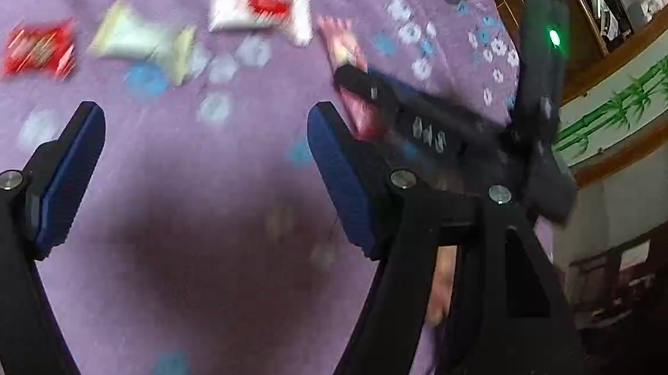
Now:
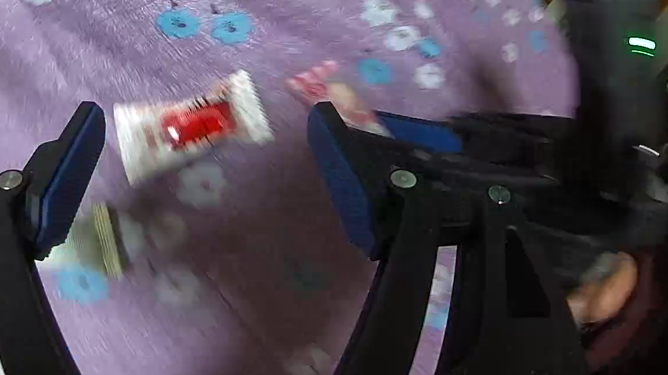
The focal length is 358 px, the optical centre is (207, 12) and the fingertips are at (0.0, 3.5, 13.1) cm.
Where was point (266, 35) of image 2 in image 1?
out of view
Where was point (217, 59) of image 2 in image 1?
out of view
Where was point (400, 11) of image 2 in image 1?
[415, 16]
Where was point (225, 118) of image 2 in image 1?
[289, 11]
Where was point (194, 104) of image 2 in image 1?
out of view
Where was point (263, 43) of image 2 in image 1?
out of view
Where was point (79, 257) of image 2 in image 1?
[158, 53]
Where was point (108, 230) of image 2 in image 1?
[186, 47]
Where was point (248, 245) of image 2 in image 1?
[271, 102]
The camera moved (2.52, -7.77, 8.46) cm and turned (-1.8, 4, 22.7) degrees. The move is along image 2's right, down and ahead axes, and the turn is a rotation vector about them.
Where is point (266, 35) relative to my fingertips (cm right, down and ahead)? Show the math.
Match in image 1: out of view, so can't triangulate
Estimated depth ≈ 21.5 cm
Right of the camera = (x − centre x) × depth ÷ focal length = (266 − 207) × 21.5 ÷ 358 = 3.5 cm
Down from the camera = (y − centre y) × depth ÷ focal length = (35 − 12) × 21.5 ÷ 358 = 1.4 cm
From the fingertips = (right, down, depth) − fingertips = (3.5, 1.4, 21.5) − (0.0, 3.5, 13.1) = (3.5, -2.1, 8.4) cm
Would the fingertips close on that exact spot? no
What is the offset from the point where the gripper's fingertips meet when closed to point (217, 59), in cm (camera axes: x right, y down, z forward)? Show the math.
Match in image 1: out of view, so can't triangulate
Estimated depth ≈ 20.2 cm
Right of the camera = (x − centre x) × depth ÷ focal length = (217 − 207) × 20.2 ÷ 358 = 0.6 cm
Down from the camera = (y − centre y) × depth ÷ focal length = (59 − 12) × 20.2 ÷ 358 = 2.7 cm
From the fingertips = (right, down, depth) − fingertips = (0.6, 2.7, 20.2) − (0.0, 3.5, 13.1) = (0.6, -0.8, 7.1) cm
Would the fingertips close on that exact spot? no
